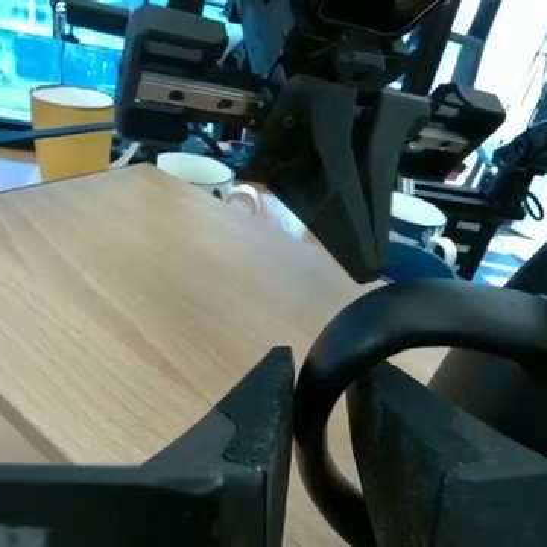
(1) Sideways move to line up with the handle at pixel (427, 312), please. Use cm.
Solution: About 1.8 cm right, I think.
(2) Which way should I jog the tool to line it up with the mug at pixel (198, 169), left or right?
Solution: That's left.
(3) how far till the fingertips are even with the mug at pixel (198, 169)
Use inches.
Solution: 15.8 in along the approach axis.
